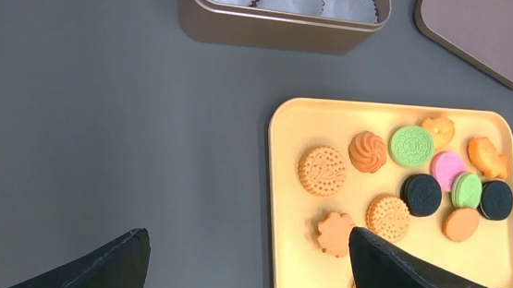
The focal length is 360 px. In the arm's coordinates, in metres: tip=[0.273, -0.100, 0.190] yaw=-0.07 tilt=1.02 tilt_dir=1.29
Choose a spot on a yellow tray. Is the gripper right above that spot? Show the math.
Yellow tray: at (311, 280)
Spot straight below the gripper: (188, 235)
Gap right in the image ≈ 0.118 m
Gap up in the image ≈ -0.043 m
Image right, in the arm's axes = (cos(yaw), sin(yaw)) = (cos(-0.07), sin(-0.07)) = (0.998, -0.070)
Image up, in the arm's axes = (-sin(yaw), cos(yaw)) = (0.070, 0.998)
Move = gap right × image right + gap up × image up = 0.118 × (0.998, -0.070) + (-0.043) × (0.070, 0.998) = (0.115, -0.051) m
Target = tip + move = (0.273, -0.100) + (0.115, -0.051) = (0.388, -0.151) m
Length of the move = √(0.115² + (-0.051)²) = 0.126 m
Lined up (within 0.02 m)? 0.126 ≥ 0.02, so no
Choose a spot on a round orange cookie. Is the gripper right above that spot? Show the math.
Round orange cookie: at (322, 166)
Spot straight below the gripper: (188, 235)
Gap right in the image ≈ 0.124 m
Gap up in the image ≈ 0.064 m
Image right, in the arm's axes = (cos(yaw), sin(yaw)) = (cos(-0.07), sin(-0.07)) = (0.998, -0.070)
Image up, in the arm's axes = (-sin(yaw), cos(yaw)) = (0.070, 0.998)
Move = gap right × image right + gap up × image up = 0.124 × (0.998, -0.070) + 0.064 × (0.070, 0.998) = (0.128, 0.055) m
Target = tip + move = (0.273, -0.100) + (0.128, 0.055) = (0.401, -0.045) m
Length of the move = √(0.128² + 0.055²) = 0.139 m
Lined up (within 0.02 m)? 0.139 ≥ 0.02, so no
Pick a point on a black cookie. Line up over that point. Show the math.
Black cookie: at (494, 208)
Spot straight below the gripper: (188, 235)
Gap right in the image ≈ 0.342 m
Gap up in the image ≈ 0.028 m
Image right, in the arm's axes = (cos(yaw), sin(yaw)) = (cos(-0.07), sin(-0.07)) = (0.998, -0.070)
Image up, in the arm's axes = (-sin(yaw), cos(yaw)) = (0.070, 0.998)
Move = gap right × image right + gap up × image up = 0.342 × (0.998, -0.070) + 0.028 × (0.070, 0.998) = (0.343, 0.004) m
Target = tip + move = (0.273, -0.100) + (0.343, 0.004) = (0.616, -0.096) m
Length of the move = √(0.343² + 0.004²) = 0.343 m
Lined up before moving (within 0.02 m)? 0.343 ≥ 0.02, so no
